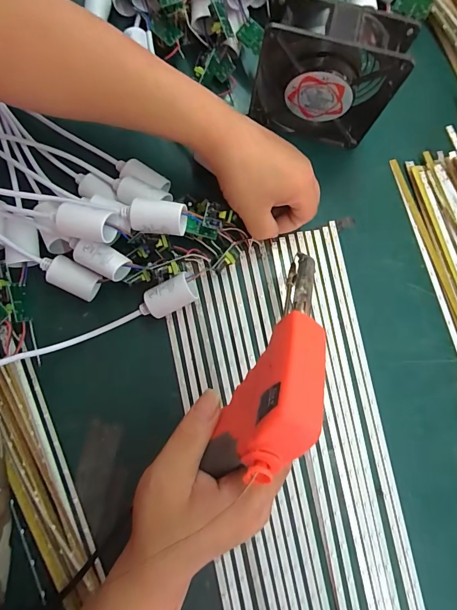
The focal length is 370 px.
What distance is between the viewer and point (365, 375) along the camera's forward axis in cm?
35.4

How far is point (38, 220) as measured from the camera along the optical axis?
32.0 centimetres

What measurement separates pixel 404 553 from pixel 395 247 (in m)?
0.276

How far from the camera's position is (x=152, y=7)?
379 mm

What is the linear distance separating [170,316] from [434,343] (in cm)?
25.5

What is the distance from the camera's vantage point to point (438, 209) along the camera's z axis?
38.2 cm

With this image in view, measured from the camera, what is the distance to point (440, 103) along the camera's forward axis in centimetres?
40.7

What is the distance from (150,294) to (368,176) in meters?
0.261

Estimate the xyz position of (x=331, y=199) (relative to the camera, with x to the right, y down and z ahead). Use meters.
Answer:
(0.106, -0.110, 0.384)

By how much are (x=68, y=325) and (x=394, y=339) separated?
1.024 ft

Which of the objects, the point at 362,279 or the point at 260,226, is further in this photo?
the point at 362,279

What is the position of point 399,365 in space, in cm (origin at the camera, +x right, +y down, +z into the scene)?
(16.3, 5.7, 36.4)

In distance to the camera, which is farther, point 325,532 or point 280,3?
point 325,532

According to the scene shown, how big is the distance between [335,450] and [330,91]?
322mm

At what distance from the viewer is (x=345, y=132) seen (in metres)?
0.376

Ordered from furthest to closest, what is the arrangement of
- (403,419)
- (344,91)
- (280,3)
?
1. (403,419)
2. (344,91)
3. (280,3)

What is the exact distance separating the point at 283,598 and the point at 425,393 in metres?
0.217

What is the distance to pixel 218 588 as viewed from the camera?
32.4 cm

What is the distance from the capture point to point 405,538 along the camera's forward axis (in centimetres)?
33.9

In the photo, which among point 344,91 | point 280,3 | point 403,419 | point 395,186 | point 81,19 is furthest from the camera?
point 395,186

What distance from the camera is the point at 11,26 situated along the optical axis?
256 millimetres

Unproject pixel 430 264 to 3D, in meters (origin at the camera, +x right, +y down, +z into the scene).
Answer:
(0.203, -0.042, 0.380)
